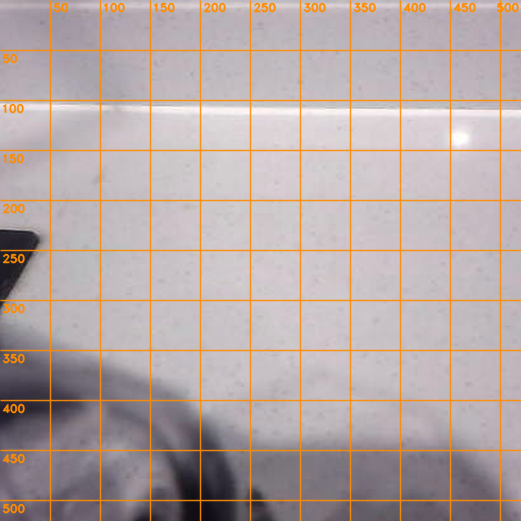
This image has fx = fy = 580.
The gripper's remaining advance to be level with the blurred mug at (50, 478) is 4cm.
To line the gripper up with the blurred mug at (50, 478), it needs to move 5cm left.
